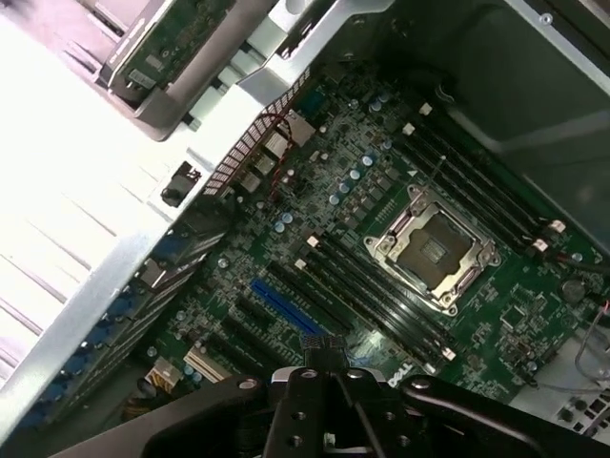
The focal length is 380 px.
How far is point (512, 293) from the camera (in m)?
0.322
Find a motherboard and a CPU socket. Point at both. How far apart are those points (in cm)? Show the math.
Motherboard: pixel (384, 234), depth ≈ 31.4 cm
CPU socket: pixel (431, 248), depth ≈ 31.7 cm
Gap in the image plane ≈ 4.2 cm
Depth gap = 31.7 − 31.4 = 0.3 cm
Total distance = √(gap in the image plane² + depth gap²) = √(4.2² + 0.3²) = 4.2 cm
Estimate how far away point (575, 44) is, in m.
0.161
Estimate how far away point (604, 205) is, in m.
0.263
